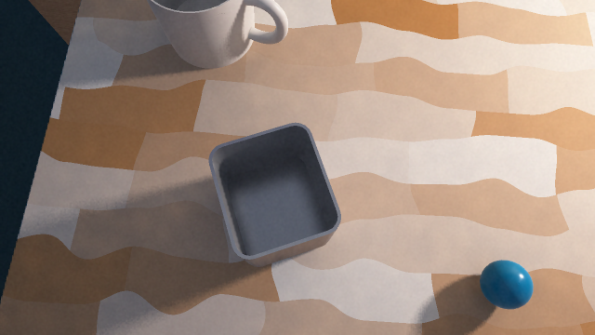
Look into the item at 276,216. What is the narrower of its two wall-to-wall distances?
Approx. 6.5 cm.
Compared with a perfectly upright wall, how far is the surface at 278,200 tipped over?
Approx. 90 deg.
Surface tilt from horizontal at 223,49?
Approx. 87 deg.
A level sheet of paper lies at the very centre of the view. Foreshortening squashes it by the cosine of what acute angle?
Approx. 18 deg.
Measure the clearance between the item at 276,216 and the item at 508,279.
Approx. 11.0 cm.
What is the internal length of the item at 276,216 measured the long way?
Approx. 7.2 cm.
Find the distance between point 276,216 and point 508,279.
Approx. 16.8 cm.
